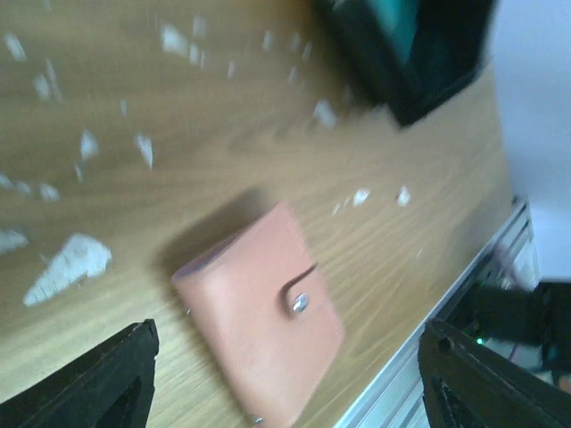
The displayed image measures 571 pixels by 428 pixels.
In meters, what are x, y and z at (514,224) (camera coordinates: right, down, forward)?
(0.374, 0.011, 0.563)

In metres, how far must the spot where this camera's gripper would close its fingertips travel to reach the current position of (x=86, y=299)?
0.10

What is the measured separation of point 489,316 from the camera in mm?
372

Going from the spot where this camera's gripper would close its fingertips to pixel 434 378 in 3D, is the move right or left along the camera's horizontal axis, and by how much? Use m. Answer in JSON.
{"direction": "right", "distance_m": 0.037}

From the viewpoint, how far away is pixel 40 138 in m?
0.14

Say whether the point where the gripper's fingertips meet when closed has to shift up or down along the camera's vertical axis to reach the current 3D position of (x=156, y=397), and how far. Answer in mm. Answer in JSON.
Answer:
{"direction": "down", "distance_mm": 50}

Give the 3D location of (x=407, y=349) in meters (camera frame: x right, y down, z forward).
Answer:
(0.112, 0.120, 0.318)

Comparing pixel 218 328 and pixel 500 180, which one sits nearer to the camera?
pixel 218 328

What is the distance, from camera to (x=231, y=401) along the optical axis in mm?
189

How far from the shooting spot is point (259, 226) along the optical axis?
0.18 meters

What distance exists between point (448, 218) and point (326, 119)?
0.715ft

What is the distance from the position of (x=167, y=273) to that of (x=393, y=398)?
0.24 m

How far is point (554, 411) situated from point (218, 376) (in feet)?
0.53

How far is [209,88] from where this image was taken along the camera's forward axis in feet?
0.62

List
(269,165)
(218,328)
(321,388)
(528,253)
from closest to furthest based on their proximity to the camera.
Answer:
(218,328), (269,165), (321,388), (528,253)

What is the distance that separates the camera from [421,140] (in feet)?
1.17

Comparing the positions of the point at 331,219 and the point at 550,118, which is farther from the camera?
the point at 550,118

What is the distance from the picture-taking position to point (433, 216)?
36.5 centimetres

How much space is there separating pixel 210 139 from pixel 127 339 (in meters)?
0.13

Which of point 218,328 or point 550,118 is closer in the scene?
point 218,328

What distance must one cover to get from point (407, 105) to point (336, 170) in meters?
0.07

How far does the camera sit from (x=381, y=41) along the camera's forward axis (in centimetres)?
23.2

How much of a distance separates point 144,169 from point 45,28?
0.217ft

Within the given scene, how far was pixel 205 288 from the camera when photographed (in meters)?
0.16

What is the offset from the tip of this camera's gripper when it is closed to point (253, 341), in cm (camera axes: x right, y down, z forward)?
(-1.6, 2.8, 8.0)

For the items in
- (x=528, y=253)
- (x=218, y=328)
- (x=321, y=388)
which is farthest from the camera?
(x=528, y=253)

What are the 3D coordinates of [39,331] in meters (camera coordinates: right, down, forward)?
(-0.094, 0.043, 0.133)
